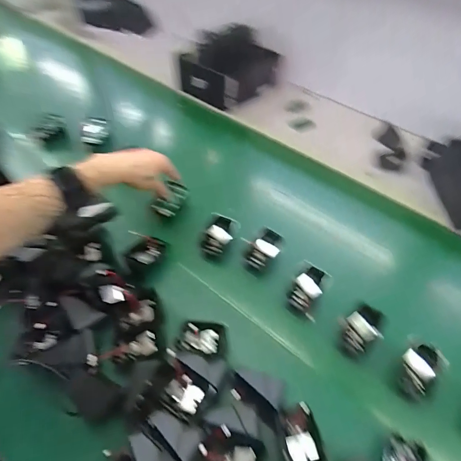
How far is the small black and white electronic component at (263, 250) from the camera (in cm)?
53.0
